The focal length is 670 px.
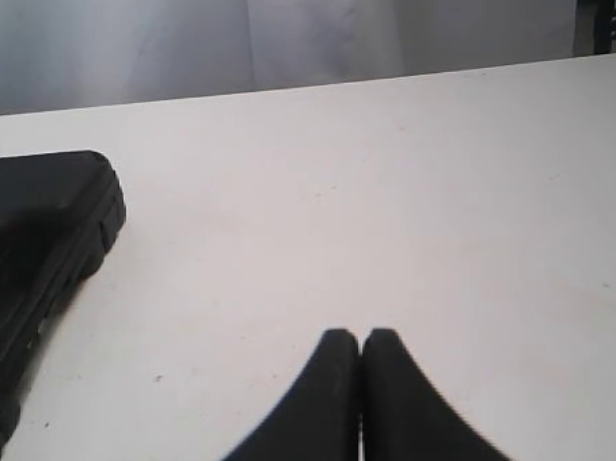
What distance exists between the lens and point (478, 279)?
1.316 ft

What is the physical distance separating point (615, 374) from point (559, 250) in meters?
0.105

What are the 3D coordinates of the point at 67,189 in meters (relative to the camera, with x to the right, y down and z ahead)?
(-0.156, -0.027, 0.448)

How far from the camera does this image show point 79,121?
671 millimetres

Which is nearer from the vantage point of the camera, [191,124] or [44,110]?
[191,124]

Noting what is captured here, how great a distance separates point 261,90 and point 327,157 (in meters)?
0.321

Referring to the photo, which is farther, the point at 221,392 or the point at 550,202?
the point at 550,202

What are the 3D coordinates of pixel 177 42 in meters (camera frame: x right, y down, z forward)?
(-0.156, -0.225, 0.815)

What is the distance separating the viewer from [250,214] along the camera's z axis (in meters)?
0.494

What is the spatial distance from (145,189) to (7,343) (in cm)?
21.4

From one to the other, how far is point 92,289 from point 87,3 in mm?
484

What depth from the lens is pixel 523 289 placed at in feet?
1.276

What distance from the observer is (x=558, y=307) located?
0.374 metres

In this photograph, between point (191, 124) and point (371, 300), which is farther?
point (191, 124)

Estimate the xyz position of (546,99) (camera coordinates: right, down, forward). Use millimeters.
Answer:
(212, -117, 586)

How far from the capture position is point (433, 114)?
1.939 feet

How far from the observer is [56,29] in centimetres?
82.3

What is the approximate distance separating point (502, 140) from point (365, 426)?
47.2 centimetres

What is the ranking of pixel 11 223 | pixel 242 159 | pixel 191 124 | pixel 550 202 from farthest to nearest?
pixel 191 124
pixel 242 159
pixel 550 202
pixel 11 223

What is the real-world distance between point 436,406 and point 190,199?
17.74 inches

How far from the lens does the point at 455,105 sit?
601mm

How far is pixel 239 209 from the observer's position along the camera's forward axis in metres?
0.502

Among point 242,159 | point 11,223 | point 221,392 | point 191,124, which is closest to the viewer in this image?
point 221,392
